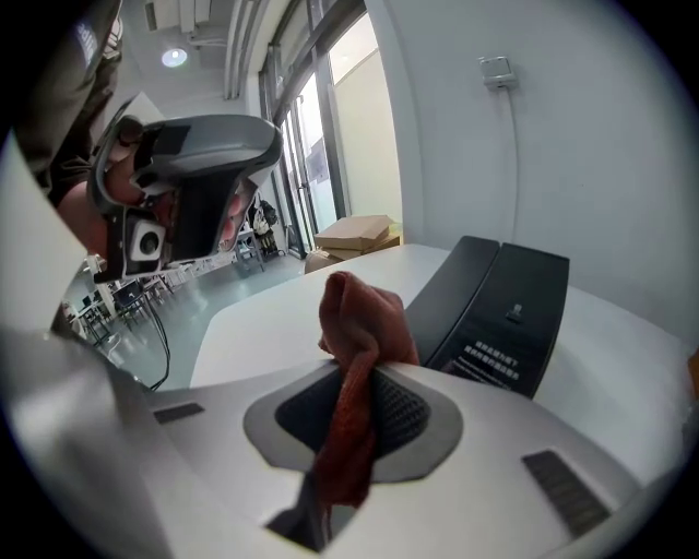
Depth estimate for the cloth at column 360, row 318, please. Somewhere near 98 millimetres.
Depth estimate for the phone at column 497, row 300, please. Somewhere near 106 millimetres.
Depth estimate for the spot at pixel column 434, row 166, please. Somewhere near 436 millimetres.
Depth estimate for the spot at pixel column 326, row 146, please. Somewhere near 1199 millimetres.
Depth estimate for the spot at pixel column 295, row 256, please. Somewhere near 3355 millimetres.
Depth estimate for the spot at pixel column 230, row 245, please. Somewhere near 123 millimetres.
